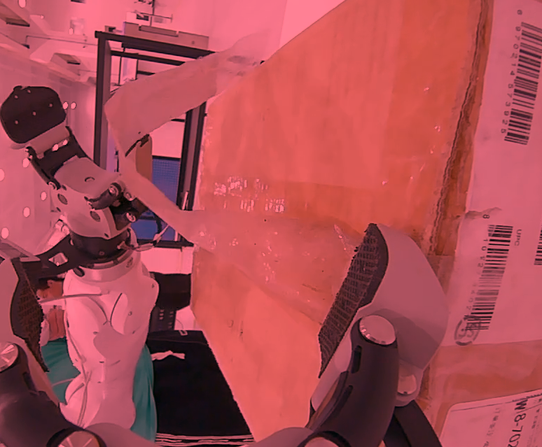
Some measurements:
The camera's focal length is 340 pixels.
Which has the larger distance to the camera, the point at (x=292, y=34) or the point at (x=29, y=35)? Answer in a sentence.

For the point at (x=292, y=34) versus the point at (x=29, y=35), the deeper object is the point at (x=29, y=35).

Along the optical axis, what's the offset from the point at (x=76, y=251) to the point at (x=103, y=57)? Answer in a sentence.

The point at (x=103, y=57) is farther from the camera than the point at (x=76, y=251) by 74.7 cm.

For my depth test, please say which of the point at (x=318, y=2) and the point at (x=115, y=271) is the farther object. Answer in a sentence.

Comparing the point at (x=318, y=2) with the point at (x=115, y=271), the object at greater depth is the point at (x=318, y=2).

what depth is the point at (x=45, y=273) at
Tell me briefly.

The scene depth at the point at (x=45, y=273) is 27.5 cm.

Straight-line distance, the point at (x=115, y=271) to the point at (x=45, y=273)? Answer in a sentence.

In the real scene, the point at (x=115, y=271) and the point at (x=45, y=273) are separated by 7.2 cm, point to point.

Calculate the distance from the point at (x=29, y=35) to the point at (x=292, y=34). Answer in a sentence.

Measured in 3D, the distance from the point at (x=29, y=35) to the point at (x=292, y=34) is 674.8 cm.

